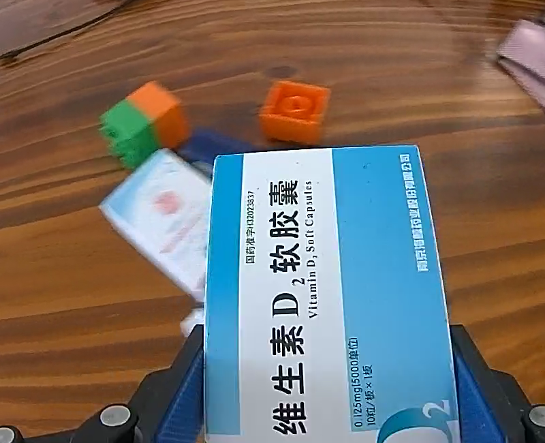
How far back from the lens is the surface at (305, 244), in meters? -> around 0.112m
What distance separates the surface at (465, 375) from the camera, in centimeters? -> around 8.6cm
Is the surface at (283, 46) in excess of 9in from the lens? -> yes
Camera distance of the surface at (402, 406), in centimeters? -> around 9.0cm
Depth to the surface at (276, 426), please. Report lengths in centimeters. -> around 9.2cm
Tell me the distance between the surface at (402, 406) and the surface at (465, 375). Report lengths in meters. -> around 0.017m
